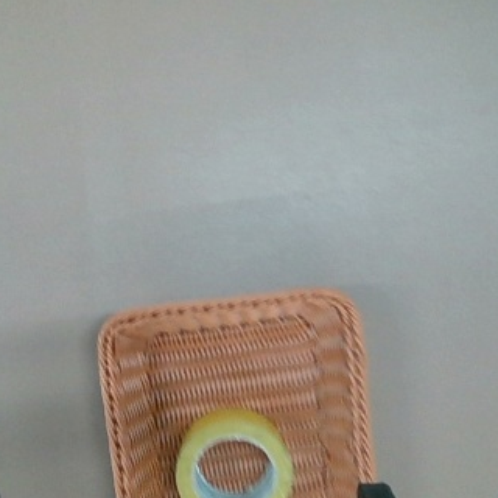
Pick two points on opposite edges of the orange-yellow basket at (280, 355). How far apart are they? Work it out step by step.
True span ≈ 24.3 cm
Edge pixels: (116, 484), (372, 462)
Apparent span = √((372 − 116)² + (484 − 462)²) = 257 px
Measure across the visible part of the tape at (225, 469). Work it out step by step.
True span ≈ 11.3 cm
Edge pixels: (176, 469), (293, 469)
Apparent span = 293 − 176 = 117 px
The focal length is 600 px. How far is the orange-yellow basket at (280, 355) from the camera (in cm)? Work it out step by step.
Distance = focal length × true span ÷ apparent span = 600 × 24.3 ÷ 257 = 56.7 cm
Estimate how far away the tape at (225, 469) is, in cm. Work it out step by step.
Distance = focal length × true span ÷ apparent span = 600 × 11.3 ÷ 117 = 57.9 cm
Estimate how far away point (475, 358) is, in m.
0.612
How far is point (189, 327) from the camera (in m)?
0.601
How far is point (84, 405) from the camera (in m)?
0.617
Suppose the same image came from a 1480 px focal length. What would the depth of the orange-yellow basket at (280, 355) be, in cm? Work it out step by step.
Distance = focal length × true span ÷ apparent span = 1480 × 24.3 ÷ 257 = 139.9 cm
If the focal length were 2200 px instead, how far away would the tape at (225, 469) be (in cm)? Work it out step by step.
Distance = focal length × true span ÷ apparent span = 2200 × 11.3 ÷ 117 = 212.5 cm
